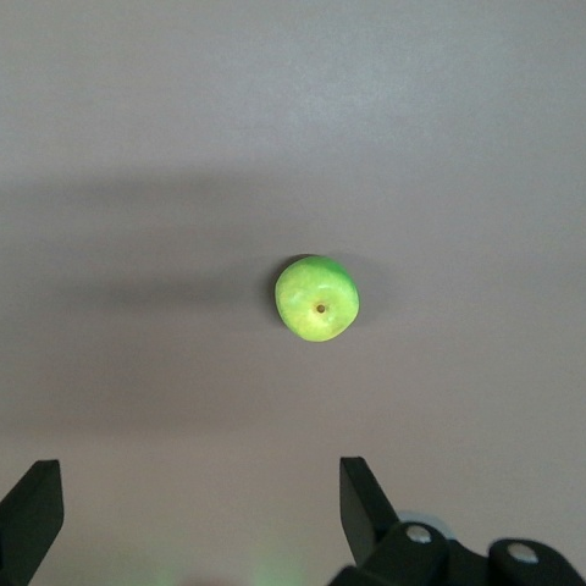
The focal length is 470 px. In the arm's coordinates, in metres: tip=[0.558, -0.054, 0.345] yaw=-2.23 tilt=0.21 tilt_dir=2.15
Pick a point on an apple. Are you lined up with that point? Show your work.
Apple: pixel (319, 299)
Where the gripper would land: (240, 249)
Error right in the image ≈ 0.076 m
Error up in the image ≈ -0.034 m
Image right, in the arm's axes = (cos(yaw), sin(yaw)) = (cos(-2.23), sin(-2.23)) = (-0.612, -0.790)
Image up, in the arm's axes = (-sin(yaw), cos(yaw)) = (0.790, -0.612)
Move = error right * image right + error up * image up = 0.076 * (-0.612, -0.790) + (-0.034) * (0.790, -0.612) = (-0.073, -0.039) m
Goal = tip + move = (0.558, -0.054) + (-0.073, -0.039) = (0.485, -0.093) m
Length of the move = sqrt((-0.073)^2 + (-0.039)^2) = 0.083 m
Lined up (within 0.02 m)? 0.083 >= 0.02, so no
